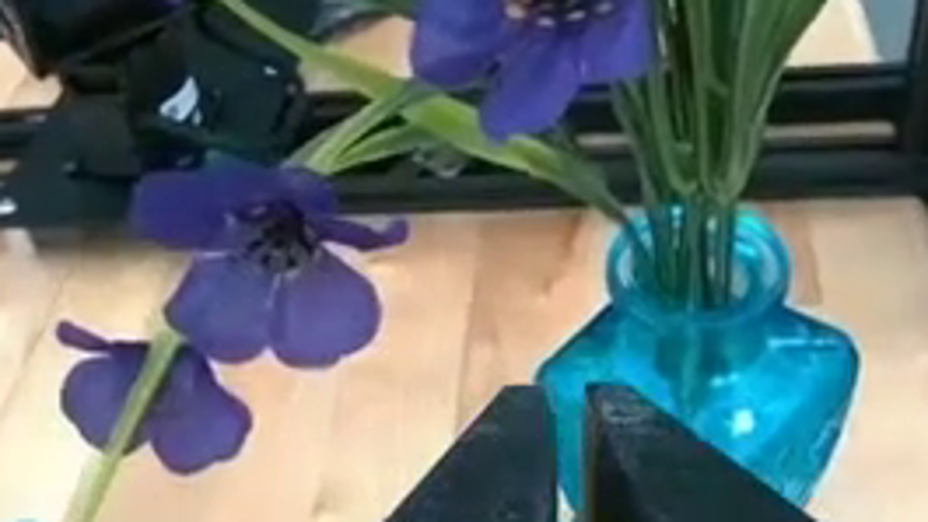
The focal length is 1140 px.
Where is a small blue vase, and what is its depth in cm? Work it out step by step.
Position in the image: (747, 369)
Opposite edges: (543, 364), (855, 354)
Size in the image = sqrt((855 - 543)^2 + (364 - 354)^2) = 312 px
True size ≈ 8.3 cm
Distance = focal length * true size / size in the image = 1140 * 8.3 / 312 = 30.3 cm
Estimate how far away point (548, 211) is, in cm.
50.7
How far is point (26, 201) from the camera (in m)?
0.53
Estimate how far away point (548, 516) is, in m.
0.08
